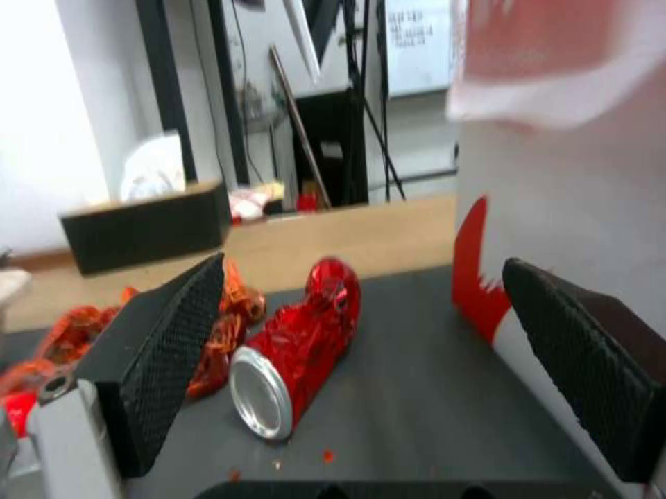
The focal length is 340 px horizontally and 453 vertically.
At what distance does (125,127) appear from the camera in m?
0.679

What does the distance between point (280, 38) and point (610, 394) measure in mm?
2659

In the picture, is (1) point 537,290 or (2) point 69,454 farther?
(1) point 537,290

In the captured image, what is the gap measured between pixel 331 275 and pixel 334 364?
0.062m

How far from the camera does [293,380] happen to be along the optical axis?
237 mm

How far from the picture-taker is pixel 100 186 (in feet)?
1.995

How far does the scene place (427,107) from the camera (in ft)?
8.290

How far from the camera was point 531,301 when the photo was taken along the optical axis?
0.107m

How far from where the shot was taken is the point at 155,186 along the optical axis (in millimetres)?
560

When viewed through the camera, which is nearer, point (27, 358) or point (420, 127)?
point (27, 358)

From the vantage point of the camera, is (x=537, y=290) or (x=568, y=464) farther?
(x=568, y=464)

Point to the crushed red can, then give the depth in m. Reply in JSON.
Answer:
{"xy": [298, 347], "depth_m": 0.254}

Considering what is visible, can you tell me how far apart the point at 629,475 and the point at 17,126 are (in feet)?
2.465

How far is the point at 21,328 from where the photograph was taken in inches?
16.30

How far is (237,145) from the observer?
3.972 feet

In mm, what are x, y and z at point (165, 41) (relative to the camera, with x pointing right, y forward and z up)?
(-346, 681, 321)

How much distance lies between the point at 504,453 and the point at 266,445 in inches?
6.22

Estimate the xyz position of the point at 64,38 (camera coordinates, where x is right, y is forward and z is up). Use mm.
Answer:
(-441, 543, 261)
